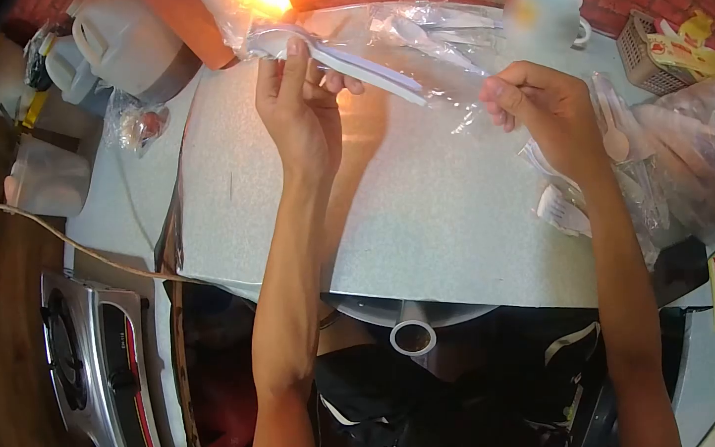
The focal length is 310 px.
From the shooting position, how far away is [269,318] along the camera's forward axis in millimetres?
302

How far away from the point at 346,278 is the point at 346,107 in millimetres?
213

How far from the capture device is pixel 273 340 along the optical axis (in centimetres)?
30.1

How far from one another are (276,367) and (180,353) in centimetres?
21.1

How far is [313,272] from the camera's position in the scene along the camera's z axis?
312 mm

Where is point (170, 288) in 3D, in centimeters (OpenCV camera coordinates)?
(-28.5, 8.7, 38.7)

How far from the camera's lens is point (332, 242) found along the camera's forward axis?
34.7 cm

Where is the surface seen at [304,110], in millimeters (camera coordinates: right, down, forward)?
(-44, -91, 230)

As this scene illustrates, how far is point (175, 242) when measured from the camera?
39.3 centimetres

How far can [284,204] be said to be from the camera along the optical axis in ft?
0.921

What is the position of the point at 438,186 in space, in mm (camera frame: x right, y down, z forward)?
(90, -42, 332)

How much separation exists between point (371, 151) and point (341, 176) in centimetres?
4.7

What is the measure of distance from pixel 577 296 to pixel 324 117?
0.345 metres

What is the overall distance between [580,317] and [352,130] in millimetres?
534

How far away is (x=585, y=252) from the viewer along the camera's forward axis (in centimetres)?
28.3

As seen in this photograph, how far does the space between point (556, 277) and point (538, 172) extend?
0.127 metres

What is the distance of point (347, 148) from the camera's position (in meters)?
0.361

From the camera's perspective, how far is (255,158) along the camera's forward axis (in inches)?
15.30
